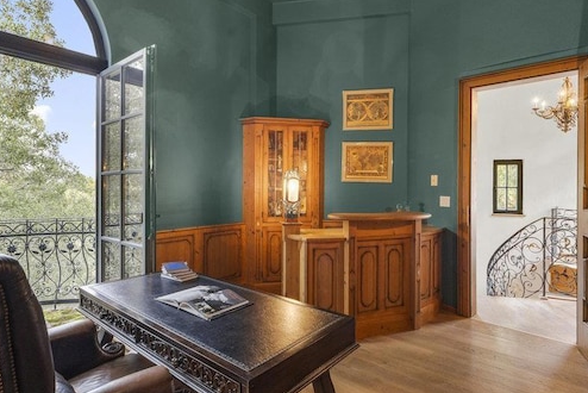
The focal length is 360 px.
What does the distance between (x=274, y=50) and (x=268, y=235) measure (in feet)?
8.17

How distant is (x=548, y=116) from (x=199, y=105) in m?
5.79

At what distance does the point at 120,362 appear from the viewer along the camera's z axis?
1.61 metres

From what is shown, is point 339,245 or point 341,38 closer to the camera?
point 339,245

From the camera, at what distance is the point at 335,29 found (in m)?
4.57

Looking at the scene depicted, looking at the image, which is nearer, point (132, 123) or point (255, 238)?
point (132, 123)

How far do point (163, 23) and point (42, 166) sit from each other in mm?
3151

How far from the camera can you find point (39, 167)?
16.2ft

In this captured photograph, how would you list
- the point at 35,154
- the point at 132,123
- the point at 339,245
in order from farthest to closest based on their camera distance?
the point at 35,154, the point at 339,245, the point at 132,123

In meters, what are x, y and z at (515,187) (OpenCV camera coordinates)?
(4.71, -0.21, 8.08)

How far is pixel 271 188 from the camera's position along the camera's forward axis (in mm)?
4320

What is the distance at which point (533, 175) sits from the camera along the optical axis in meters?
7.93

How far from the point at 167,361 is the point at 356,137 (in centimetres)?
369

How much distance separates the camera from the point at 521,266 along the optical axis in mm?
7536

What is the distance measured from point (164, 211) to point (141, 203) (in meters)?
0.90

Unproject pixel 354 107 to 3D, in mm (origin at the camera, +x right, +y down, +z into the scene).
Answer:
(741, -1119, 4520)

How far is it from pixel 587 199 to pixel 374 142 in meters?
2.10

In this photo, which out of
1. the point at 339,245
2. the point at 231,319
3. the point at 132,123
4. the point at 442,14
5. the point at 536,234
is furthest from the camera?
the point at 536,234

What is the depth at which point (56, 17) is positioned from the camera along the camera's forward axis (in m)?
3.22

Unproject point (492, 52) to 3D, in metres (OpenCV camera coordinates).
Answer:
(1.95, -1.43, 3.67)

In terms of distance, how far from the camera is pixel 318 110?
4654 millimetres

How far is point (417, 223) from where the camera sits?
342 cm
